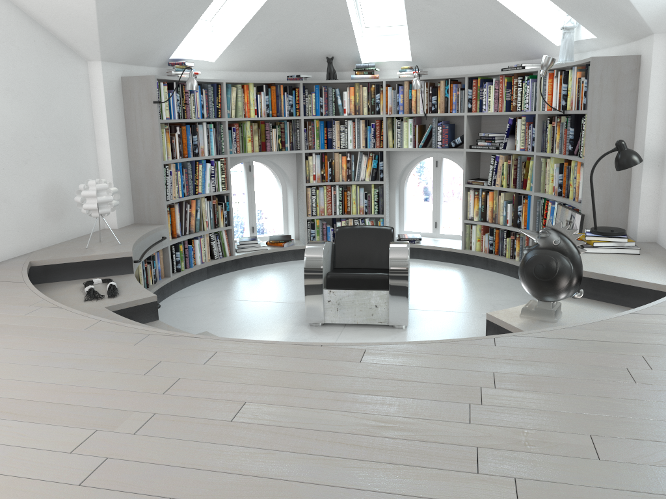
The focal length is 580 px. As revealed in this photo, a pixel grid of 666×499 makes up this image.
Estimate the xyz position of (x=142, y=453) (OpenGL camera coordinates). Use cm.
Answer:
(-57, -66, -171)

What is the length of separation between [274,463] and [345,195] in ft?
17.3

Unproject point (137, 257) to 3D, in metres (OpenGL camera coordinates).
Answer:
(-1.61, -0.21, -4.74)

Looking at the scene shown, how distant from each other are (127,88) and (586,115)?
395cm

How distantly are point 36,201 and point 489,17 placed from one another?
4.29 meters

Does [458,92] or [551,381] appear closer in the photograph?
[551,381]

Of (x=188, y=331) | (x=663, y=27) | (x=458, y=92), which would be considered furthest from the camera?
(x=458, y=92)

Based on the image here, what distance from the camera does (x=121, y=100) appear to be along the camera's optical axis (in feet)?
17.3

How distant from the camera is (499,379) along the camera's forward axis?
2128 millimetres

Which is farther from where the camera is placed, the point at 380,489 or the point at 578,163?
the point at 578,163

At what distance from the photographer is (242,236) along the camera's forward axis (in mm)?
25194

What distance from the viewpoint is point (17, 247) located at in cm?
426

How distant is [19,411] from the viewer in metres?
1.97

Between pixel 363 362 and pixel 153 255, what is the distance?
355 cm

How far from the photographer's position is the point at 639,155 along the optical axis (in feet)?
12.9

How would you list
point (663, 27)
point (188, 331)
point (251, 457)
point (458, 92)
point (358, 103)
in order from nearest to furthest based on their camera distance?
point (251, 457) → point (663, 27) → point (188, 331) → point (458, 92) → point (358, 103)

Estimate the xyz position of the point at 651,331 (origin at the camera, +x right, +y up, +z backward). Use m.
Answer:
(1.41, -0.44, -2.56)

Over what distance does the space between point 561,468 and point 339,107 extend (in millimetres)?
5420

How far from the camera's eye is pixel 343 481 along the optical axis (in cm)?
156

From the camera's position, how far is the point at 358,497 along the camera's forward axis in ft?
4.89

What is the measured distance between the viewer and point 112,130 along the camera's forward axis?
5144 millimetres

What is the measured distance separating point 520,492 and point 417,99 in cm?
538
